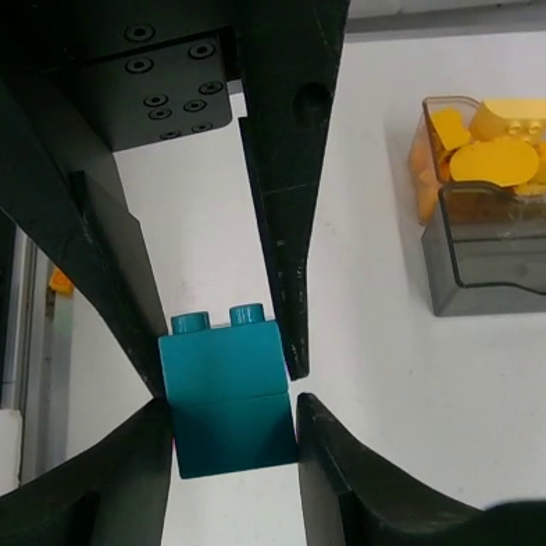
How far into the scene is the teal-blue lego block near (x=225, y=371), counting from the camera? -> 143 millimeters.
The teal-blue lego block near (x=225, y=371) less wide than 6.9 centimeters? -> Yes.
